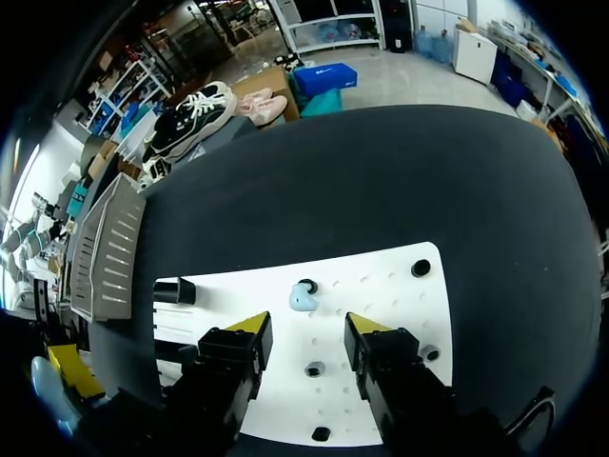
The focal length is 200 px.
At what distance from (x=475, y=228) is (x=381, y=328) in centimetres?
12.6

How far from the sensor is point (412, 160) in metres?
0.165

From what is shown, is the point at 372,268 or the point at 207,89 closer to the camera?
the point at 372,268

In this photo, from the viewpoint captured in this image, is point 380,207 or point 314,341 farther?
point 380,207

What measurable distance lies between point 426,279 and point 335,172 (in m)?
0.124

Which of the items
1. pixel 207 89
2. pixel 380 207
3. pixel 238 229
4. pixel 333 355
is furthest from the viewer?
pixel 207 89

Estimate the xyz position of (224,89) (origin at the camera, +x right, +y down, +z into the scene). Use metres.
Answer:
(-0.277, -0.491, 0.478)

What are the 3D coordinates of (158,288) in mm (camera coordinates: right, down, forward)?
(-149, 49, 155)

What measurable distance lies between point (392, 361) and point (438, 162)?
181 millimetres

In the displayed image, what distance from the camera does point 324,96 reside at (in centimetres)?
89.6

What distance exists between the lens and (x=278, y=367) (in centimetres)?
12.9

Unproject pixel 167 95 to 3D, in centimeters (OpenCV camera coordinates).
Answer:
(-221.3, -225.7, 194.8)

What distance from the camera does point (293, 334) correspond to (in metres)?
0.136

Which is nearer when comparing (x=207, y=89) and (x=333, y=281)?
(x=333, y=281)

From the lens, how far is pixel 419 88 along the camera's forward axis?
1.199 metres

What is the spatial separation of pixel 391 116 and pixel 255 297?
0.241 meters

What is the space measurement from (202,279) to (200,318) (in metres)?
0.038

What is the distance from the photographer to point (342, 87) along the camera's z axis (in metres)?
0.902

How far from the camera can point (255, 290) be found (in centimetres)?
15.5

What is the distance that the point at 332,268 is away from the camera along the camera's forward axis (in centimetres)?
14.4

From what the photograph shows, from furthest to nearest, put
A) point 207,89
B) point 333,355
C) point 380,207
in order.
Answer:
point 207,89, point 380,207, point 333,355

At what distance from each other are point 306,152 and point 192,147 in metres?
0.491

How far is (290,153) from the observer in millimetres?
206
